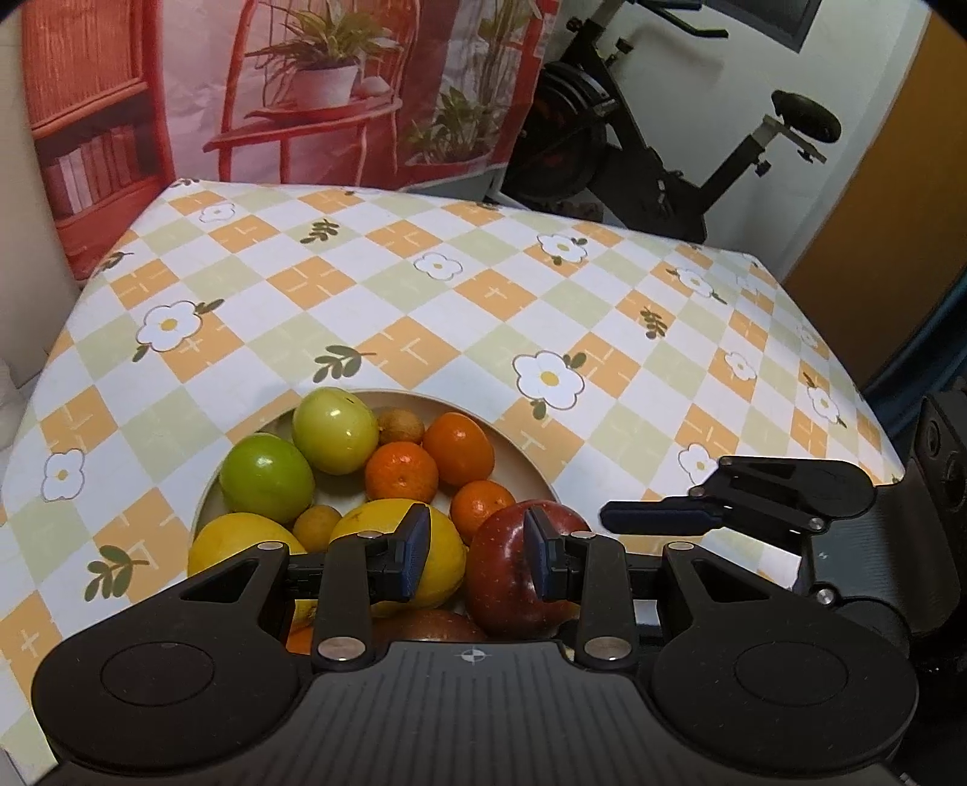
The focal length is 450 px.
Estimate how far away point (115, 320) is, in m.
0.274
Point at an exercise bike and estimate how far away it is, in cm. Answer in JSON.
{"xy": [565, 154], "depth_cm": 123.8}
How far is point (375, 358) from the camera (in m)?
0.311
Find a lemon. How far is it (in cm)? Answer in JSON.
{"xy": [445, 566], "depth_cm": 17.8}
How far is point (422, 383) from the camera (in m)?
0.307
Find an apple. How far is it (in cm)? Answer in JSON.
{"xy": [333, 429], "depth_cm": 21.6}
